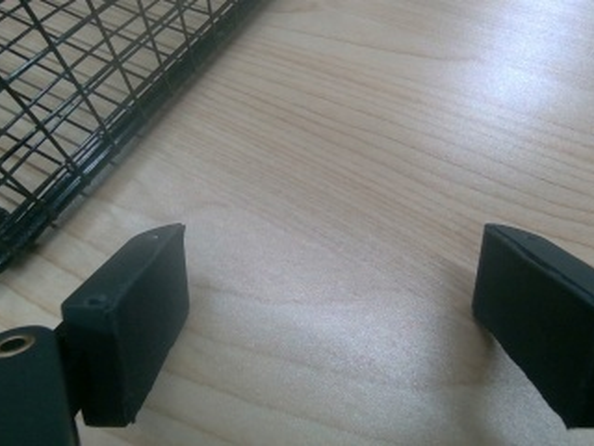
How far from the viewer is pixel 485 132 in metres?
0.13

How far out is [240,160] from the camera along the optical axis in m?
0.13

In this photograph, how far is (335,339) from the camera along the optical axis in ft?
0.33

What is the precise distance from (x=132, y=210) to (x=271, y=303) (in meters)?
0.05

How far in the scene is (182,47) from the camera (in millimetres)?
136

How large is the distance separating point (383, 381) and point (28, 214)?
4.02 inches

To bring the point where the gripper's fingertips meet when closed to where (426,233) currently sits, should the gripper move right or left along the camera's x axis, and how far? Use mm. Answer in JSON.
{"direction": "right", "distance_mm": 27}

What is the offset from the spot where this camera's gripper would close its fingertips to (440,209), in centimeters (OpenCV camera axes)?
(3.3, -1.0, 0.4)

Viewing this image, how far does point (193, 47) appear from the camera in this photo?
138 millimetres

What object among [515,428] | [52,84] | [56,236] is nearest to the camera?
[515,428]

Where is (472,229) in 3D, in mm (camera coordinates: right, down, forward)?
(49, 2, 113)

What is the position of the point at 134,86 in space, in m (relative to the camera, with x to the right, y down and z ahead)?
(-0.058, -0.048, 0.143)

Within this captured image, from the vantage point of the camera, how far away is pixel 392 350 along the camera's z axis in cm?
9.8

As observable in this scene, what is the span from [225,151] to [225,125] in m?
0.01

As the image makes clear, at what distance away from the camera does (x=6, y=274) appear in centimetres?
10.9

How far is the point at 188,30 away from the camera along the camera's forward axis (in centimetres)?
15.6

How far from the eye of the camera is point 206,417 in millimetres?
91

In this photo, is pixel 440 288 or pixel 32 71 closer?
pixel 440 288

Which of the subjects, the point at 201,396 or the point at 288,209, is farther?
the point at 288,209

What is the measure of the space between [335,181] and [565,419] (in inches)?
3.11

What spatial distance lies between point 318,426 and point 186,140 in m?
0.09

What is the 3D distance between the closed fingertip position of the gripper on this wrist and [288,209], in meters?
0.02

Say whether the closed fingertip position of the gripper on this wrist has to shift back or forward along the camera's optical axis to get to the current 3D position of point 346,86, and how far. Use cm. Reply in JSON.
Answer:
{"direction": "forward", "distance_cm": 2.8}

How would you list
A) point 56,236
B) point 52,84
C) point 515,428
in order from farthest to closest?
point 52,84 > point 56,236 > point 515,428

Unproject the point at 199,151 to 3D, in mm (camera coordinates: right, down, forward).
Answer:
(-31, -23, 128)

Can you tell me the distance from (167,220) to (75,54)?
0.08m
